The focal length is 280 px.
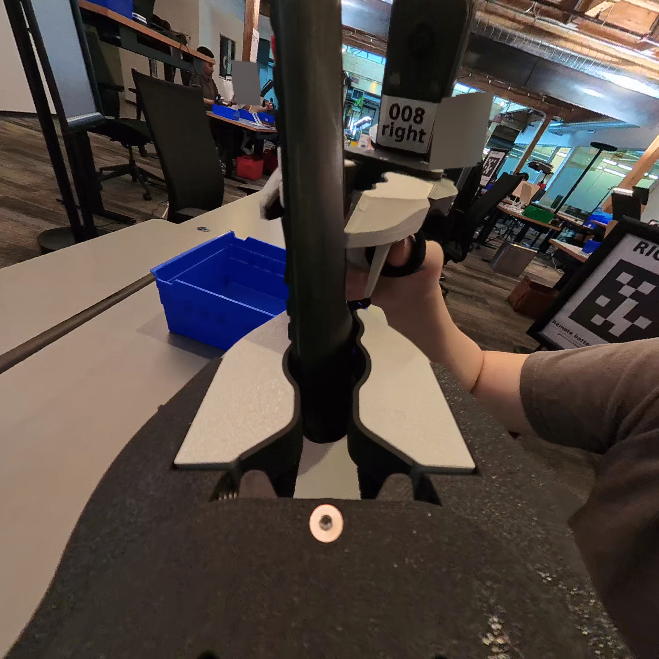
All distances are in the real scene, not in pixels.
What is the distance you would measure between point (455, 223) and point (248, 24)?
550.2 centimetres

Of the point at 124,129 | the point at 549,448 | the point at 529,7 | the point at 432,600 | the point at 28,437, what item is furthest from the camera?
the point at 529,7

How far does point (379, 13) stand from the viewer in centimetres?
448.0

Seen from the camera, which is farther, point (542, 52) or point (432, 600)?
point (542, 52)

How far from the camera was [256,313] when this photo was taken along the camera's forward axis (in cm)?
34.7

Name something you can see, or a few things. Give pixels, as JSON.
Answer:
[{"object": "blue bin", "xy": [221, 296]}]

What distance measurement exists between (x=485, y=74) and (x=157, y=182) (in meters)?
5.518

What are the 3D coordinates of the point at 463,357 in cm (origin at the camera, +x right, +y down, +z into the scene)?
(15.2, 3.2, 31.3)

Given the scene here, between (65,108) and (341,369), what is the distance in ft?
2.970

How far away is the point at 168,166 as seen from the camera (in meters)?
1.062

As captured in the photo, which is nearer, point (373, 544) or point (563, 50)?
point (373, 544)

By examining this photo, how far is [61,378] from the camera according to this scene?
315 mm

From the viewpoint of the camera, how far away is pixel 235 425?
71 millimetres

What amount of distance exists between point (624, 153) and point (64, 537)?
311.72 inches

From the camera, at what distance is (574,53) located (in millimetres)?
3901

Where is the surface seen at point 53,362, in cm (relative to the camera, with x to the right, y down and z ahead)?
(-32.6, 3.9, 32.7)

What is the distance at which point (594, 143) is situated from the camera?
4738mm

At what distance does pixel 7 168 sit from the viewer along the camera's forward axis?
2.368 m
